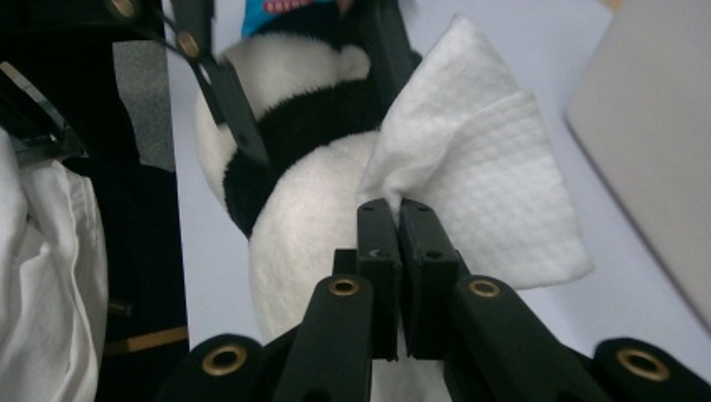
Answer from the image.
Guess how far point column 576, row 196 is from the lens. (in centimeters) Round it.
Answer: Depth: 29 cm.
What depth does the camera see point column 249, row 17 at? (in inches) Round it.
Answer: About 14 in from the camera.
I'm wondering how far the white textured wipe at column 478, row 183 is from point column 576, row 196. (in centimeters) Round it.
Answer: ~22 cm
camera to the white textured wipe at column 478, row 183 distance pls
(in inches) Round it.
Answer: 4 in, roughly.
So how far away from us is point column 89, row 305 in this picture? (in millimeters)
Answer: Around 298 mm.
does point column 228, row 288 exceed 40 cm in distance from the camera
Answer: No
